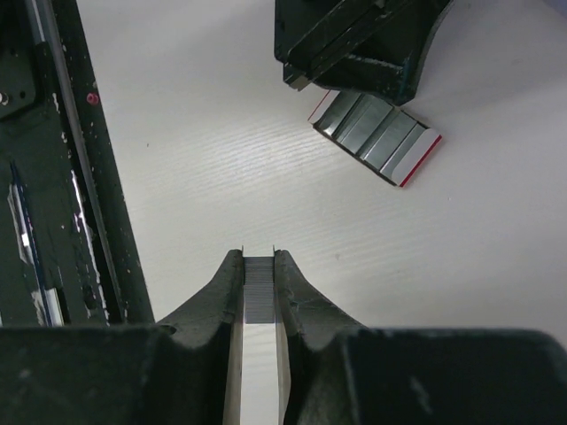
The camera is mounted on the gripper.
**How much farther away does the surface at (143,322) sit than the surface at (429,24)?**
Roughly 5.1 in

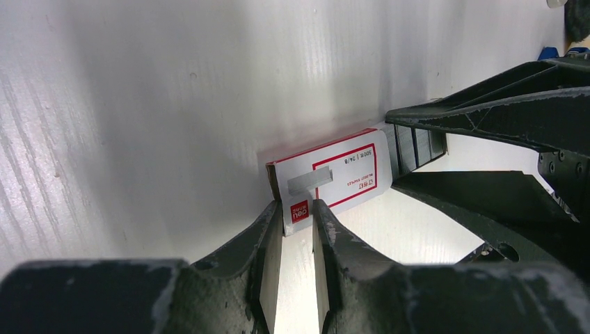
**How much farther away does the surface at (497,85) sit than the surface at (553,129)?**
Roughly 2.2 in

